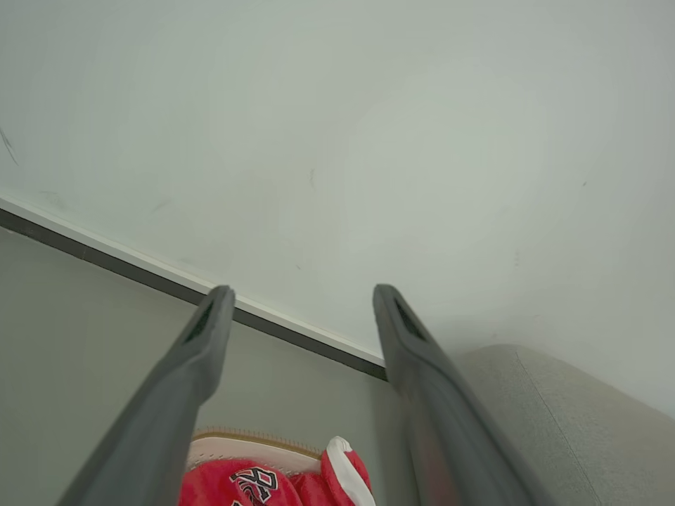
Of the spot at (303,400) and the spot at (381,26), the lower depth value goes to the spot at (381,26).
From the camera's viewpoint, the farther of the spot at (185,357) and the spot at (46,157) is the spot at (46,157).
The straight-line distance between the spot at (381,26) and the spot at (185,357) is 0.53 m.
Ranking the spot at (248,234) and the spot at (468,447) by depth, the farther comes out as the spot at (248,234).
From the spot at (57,365) to the spot at (303,400) it is 0.45 m.
The segment joining the spot at (468,447) and the spot at (248,234) has a length of 0.61 m.
